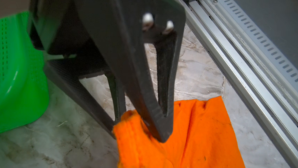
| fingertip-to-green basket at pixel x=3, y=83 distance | 157 millimeters |
